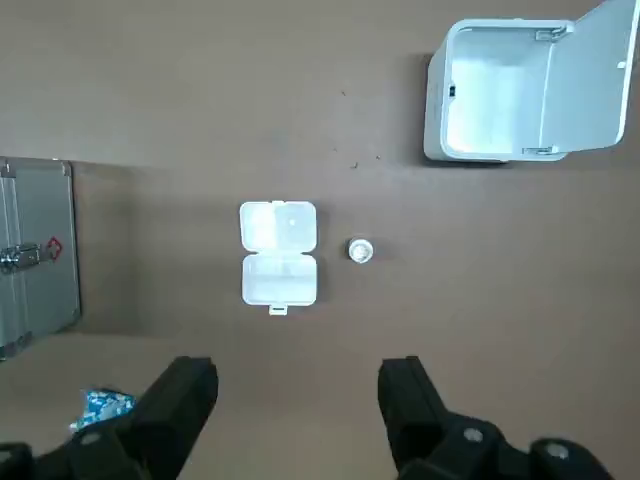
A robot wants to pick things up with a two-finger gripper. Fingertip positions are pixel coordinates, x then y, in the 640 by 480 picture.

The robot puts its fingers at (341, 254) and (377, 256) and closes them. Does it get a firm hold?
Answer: Yes

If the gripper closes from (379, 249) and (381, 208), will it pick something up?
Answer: No

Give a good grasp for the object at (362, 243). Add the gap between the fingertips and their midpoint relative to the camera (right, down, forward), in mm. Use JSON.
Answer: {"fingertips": [[342, 253], [377, 242]], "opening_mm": 53, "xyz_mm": [53, 6, 563]}

